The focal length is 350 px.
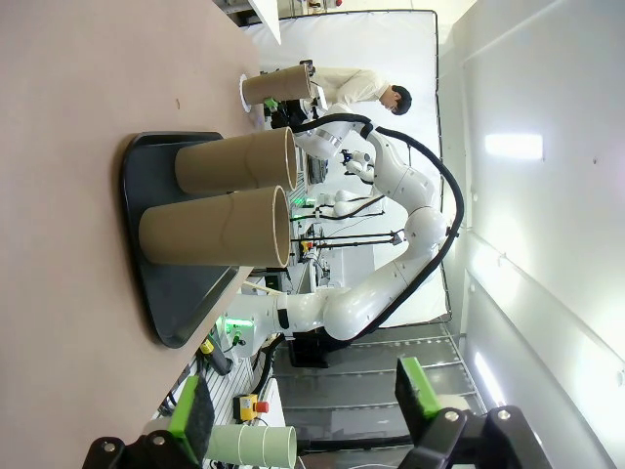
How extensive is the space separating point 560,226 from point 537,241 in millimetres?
337

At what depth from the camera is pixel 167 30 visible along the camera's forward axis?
41.2cm

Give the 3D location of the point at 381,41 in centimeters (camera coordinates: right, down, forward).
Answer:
(88.2, -237.7, 366.6)

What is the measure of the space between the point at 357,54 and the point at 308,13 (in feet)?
3.027

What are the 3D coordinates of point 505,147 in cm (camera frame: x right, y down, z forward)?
(190.2, -91.5, 294.4)

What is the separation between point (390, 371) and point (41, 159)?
11.992 ft

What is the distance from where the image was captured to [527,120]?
2464 millimetres

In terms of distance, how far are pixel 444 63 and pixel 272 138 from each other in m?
4.409

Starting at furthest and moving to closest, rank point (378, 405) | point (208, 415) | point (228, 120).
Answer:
point (378, 405) > point (228, 120) > point (208, 415)

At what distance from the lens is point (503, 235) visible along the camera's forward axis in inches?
120.57

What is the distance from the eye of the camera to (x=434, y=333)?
398.8 centimetres

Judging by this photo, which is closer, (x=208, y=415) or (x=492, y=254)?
(x=208, y=415)

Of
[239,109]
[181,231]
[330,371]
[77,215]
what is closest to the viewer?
[77,215]

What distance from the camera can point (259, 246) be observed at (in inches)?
13.26

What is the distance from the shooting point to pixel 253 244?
13.26 inches

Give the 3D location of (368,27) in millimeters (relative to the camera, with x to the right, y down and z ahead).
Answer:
(735, -2549, 3633)

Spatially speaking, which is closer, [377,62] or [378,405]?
[378,405]

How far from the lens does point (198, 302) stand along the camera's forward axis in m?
0.502

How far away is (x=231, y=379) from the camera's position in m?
0.956

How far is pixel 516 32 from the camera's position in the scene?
93.65 inches

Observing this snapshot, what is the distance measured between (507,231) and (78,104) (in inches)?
135.12

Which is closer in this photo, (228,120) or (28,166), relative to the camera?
(28,166)

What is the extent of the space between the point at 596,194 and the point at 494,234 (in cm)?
159.8
